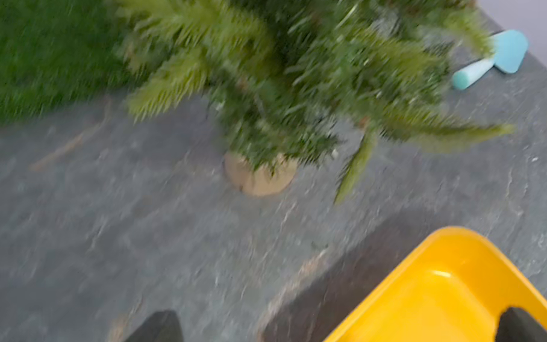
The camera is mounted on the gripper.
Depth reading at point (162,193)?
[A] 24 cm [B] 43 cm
B
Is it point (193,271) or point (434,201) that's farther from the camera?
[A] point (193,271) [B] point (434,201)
B
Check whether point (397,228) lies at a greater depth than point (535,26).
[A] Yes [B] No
B
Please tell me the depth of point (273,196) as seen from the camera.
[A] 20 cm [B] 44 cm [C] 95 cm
B
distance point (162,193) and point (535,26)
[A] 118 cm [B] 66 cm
B
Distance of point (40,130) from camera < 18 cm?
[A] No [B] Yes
A
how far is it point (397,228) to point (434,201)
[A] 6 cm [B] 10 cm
A
